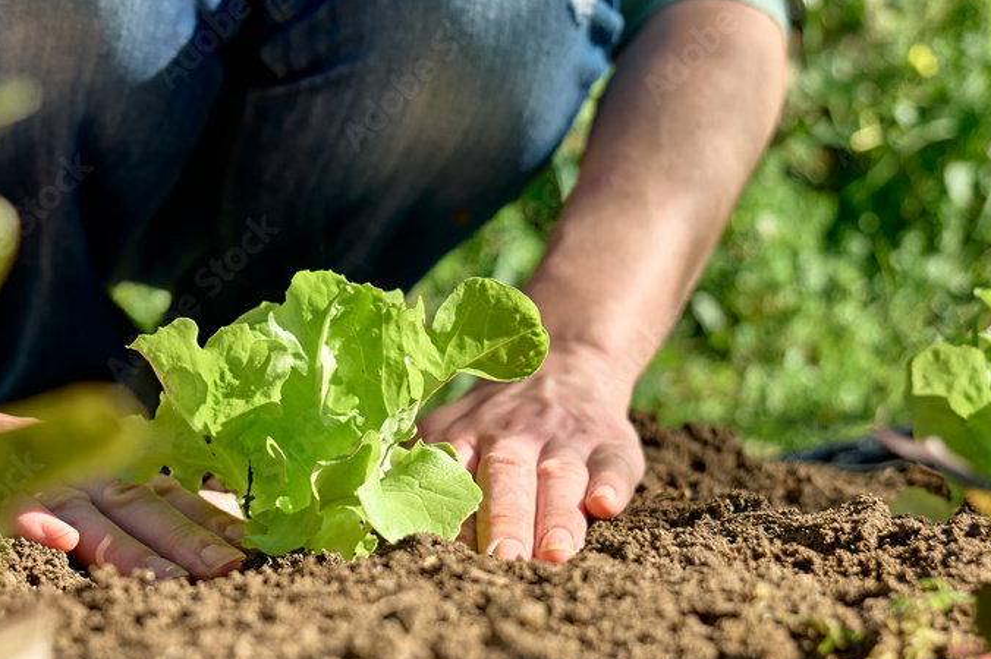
Looking at the lettuce seedling @ (333, 409), how wide is it?
18.0 centimetres.
Guess how far the lettuce seedling @ (333, 409) is from the lens.
79.7 centimetres.
